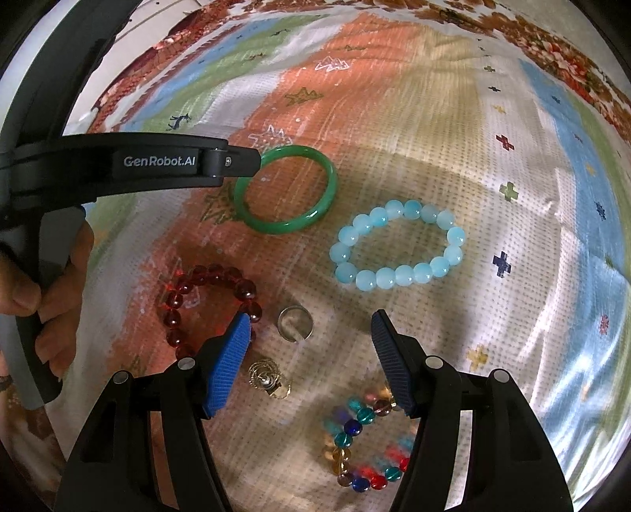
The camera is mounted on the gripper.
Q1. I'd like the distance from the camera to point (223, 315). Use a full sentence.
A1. Looking through the camera, point (223, 315) is about 5.4 inches away.

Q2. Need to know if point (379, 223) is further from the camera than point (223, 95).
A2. No

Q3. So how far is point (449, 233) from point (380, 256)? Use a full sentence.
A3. distance from point (449, 233) to point (380, 256) is roughly 1.8 inches

